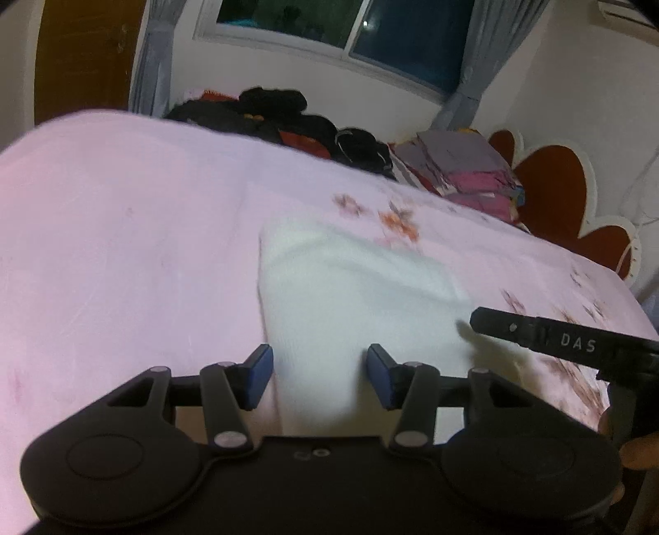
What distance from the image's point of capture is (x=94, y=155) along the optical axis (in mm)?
255

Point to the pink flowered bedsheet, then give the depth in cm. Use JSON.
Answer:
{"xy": [123, 247], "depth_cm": 19.1}

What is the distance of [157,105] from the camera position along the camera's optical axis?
1.207 meters

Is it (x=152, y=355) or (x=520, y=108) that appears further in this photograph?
(x=520, y=108)

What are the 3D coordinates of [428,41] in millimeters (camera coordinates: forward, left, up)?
(1338, -627, 1418)

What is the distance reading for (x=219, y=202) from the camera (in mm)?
269

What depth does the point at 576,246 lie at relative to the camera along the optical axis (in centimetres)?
107.6

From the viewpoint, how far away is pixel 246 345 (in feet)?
0.577

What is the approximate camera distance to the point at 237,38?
119.9cm

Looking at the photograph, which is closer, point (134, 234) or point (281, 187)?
point (134, 234)

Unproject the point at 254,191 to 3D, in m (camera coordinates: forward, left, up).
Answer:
(0.303, 0.073, 0.089)

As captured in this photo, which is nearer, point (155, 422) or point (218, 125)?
point (155, 422)

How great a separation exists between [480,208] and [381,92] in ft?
2.953

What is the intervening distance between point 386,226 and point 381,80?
5.260ft

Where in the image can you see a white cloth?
[354, 296]

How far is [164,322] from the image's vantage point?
0.542 ft

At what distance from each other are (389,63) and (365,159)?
89.0 cm

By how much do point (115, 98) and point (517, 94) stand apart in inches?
97.70

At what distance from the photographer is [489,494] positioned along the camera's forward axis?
3.9 centimetres
